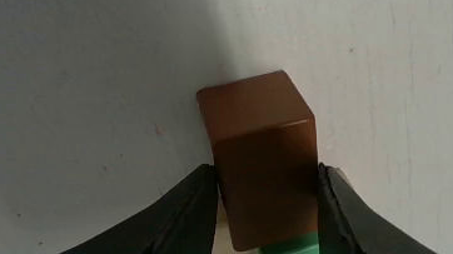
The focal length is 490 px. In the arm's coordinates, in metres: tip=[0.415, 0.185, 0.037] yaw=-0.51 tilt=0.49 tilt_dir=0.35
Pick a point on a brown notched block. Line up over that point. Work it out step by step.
Brown notched block: pixel (257, 119)
Spot straight below the gripper: (266, 175)
Gap right in the image ≈ -0.003 m
Gap up in the image ≈ 0.022 m
Image right, in the arm's axes = (cos(yaw), sin(yaw)) = (cos(-0.51), sin(-0.51)) = (0.873, -0.488)
Image up, in the arm's axes = (-sin(yaw), cos(yaw)) = (0.488, 0.873)
Move = gap right × image right + gap up × image up = -0.003 × (0.873, -0.488) + 0.022 × (0.488, 0.873) = (0.008, 0.021) m
New position = tip + move = (0.415, 0.185) + (0.008, 0.021) = (0.423, 0.206) m
Distance to move = √(0.008² + 0.021²) = 0.022 m
Lined up already (within 0.02 m)? 0.022 ≥ 0.02, so no
